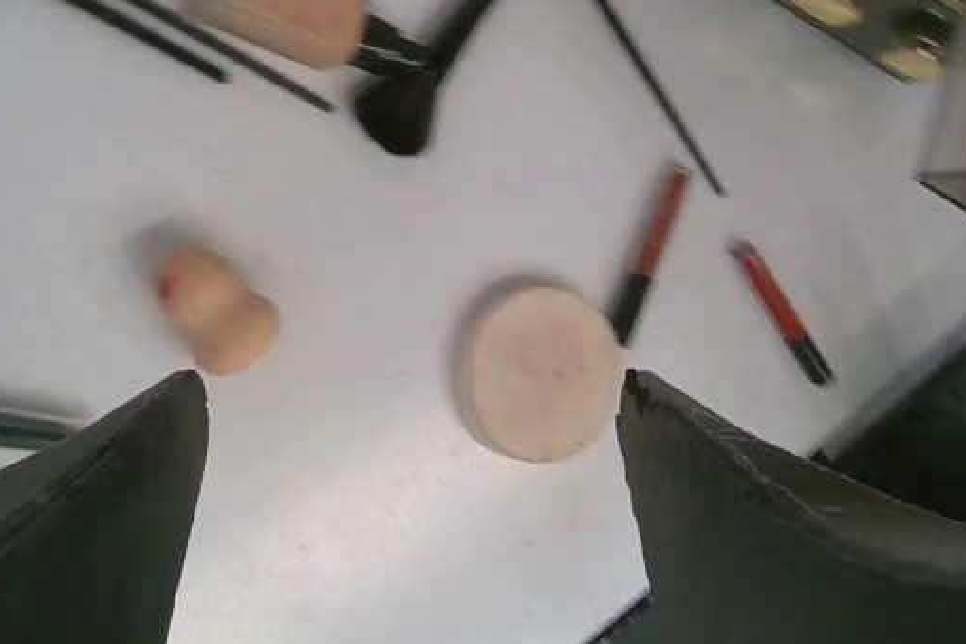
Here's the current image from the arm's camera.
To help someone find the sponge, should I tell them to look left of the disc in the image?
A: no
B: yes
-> B
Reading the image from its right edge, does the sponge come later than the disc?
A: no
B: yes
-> B
